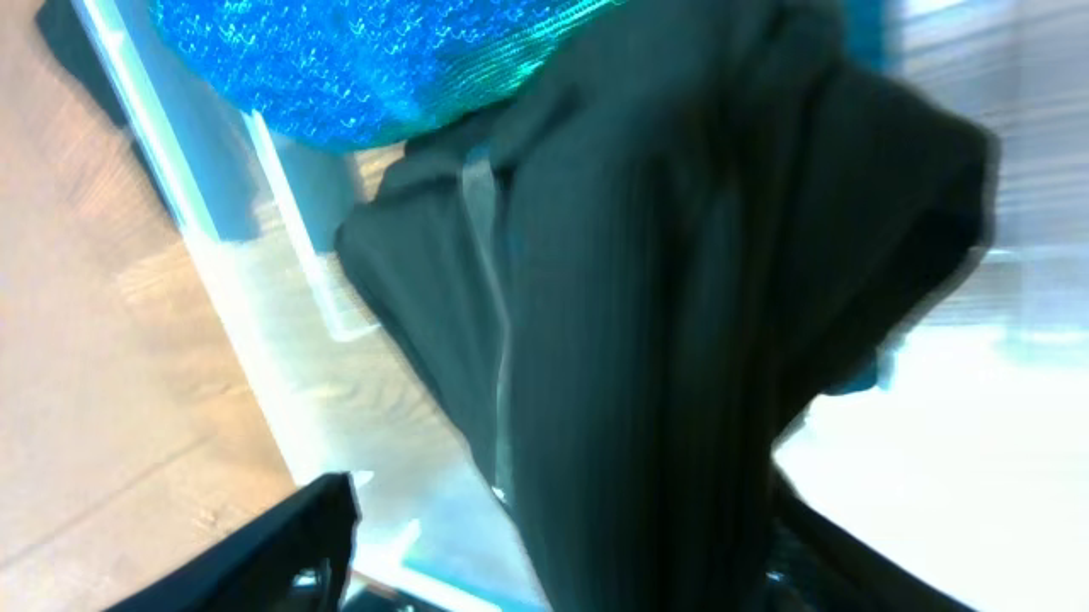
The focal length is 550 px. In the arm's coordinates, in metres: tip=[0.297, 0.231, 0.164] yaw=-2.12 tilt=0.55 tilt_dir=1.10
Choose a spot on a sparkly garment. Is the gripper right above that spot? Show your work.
Sparkly garment: at (358, 70)
Where the gripper would land: (764, 228)
Error right in the picture ≈ -0.104 m
Error up in the picture ≈ 0.062 m
Picture right, in the arm's axes = (cos(yaw), sin(yaw)) = (cos(-2.12), sin(-2.12)) = (-0.522, -0.853)
Picture up, in the arm's axes = (-sin(yaw), cos(yaw)) = (0.853, -0.522)
Move = error right · picture right + error up · picture up = -0.104 · (-0.522, -0.853) + 0.062 · (0.853, -0.522) = (0.107, 0.056) m
New position = tip + move = (0.297, 0.231) + (0.107, 0.056) = (0.404, 0.287) m
Length of the move = √(0.107² + 0.056²) = 0.121 m
Lined up (within 0.02 m)? 0.121 ≥ 0.02, so no
